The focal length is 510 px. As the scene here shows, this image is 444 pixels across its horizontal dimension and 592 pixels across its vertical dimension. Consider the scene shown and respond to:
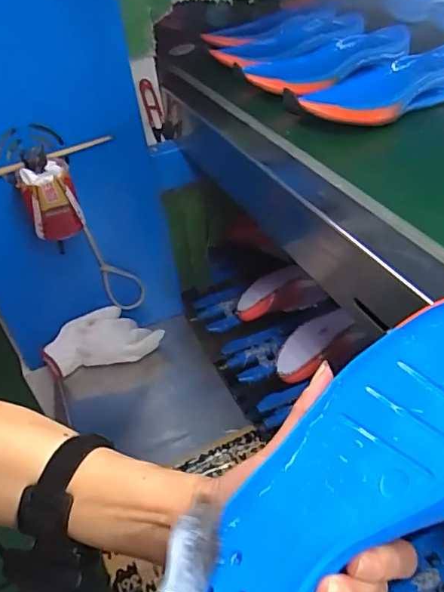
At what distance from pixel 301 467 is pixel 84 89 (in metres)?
0.620

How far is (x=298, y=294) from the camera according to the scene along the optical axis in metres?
0.925

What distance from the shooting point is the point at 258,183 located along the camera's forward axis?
53.4cm

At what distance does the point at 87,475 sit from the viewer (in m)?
0.336

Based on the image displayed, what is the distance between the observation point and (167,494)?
0.321m

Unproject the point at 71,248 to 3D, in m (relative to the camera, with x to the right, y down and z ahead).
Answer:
(-0.223, -0.071, 0.770)

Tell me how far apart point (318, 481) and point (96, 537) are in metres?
0.151

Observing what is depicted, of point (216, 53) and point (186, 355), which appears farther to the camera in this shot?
point (186, 355)

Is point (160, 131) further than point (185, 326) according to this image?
No

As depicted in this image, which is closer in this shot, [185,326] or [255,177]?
[255,177]

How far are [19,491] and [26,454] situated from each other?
0.023 meters

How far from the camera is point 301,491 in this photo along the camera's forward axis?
27.2 centimetres

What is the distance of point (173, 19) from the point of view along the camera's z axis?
0.931m

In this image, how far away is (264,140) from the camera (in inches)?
22.32

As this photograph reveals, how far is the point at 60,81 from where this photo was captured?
2.310ft

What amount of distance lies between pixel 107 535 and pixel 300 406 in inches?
5.78

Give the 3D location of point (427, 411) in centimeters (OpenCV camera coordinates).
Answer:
(10.6, 6.0, 26.1)

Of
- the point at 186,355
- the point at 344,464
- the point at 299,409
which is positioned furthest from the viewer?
the point at 186,355

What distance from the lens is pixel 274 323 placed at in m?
0.936

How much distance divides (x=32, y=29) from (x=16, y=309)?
40.6cm

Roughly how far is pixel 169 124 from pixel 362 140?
31.8 cm

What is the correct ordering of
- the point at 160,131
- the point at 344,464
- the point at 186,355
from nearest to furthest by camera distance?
1. the point at 344,464
2. the point at 160,131
3. the point at 186,355

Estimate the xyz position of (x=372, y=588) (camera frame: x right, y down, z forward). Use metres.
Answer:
(0.072, 0.139, 0.239)
